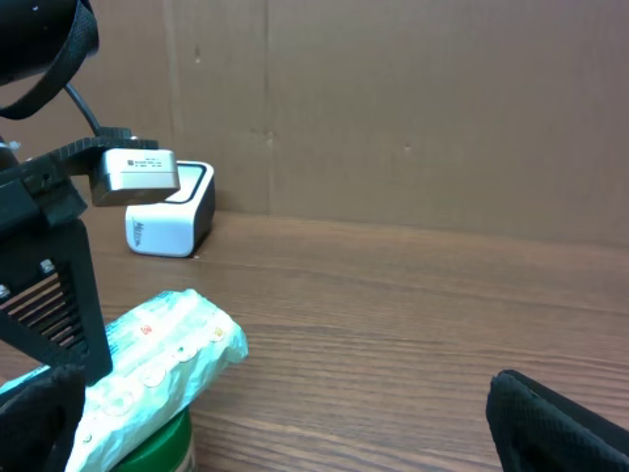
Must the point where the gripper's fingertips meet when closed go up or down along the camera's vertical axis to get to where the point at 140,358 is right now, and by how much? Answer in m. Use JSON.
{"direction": "down", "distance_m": 0.026}

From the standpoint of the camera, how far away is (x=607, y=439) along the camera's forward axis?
0.066 meters

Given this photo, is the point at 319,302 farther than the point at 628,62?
No

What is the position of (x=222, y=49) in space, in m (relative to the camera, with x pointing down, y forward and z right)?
(-0.251, 0.562, -0.125)

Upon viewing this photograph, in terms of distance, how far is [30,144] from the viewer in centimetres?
67.8

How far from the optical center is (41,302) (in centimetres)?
19.2

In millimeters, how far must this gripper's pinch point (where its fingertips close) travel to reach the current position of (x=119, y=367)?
142

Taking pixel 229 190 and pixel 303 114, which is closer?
pixel 303 114

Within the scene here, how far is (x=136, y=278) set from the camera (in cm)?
47.3

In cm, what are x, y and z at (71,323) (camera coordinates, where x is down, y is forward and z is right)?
(4.3, 20.1, -12.0)

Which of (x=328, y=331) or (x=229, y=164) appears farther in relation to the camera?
(x=229, y=164)

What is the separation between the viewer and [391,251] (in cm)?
56.4

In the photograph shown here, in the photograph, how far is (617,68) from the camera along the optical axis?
51.2 centimetres

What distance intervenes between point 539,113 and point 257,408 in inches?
19.00

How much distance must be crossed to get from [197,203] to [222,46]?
22.2 cm

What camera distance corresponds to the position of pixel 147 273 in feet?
1.594

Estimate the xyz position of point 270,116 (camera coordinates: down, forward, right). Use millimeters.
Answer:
(-168, 593, -62)

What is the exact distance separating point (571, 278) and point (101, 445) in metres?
0.522

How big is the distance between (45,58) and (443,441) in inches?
13.50

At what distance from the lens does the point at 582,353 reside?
1.297 ft

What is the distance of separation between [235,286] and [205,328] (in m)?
0.246

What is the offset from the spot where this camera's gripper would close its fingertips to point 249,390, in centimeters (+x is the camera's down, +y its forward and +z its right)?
(8.7, 23.9, -4.5)

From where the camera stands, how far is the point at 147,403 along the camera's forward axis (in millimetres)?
186

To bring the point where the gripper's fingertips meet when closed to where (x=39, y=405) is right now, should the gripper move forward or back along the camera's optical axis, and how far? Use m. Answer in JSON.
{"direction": "back", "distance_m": 0.018}

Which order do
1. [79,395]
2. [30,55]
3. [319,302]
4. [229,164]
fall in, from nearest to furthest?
[79,395] < [30,55] < [319,302] < [229,164]

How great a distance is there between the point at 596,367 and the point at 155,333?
1.206ft

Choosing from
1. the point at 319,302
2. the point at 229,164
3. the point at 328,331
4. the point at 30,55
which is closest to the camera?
the point at 30,55
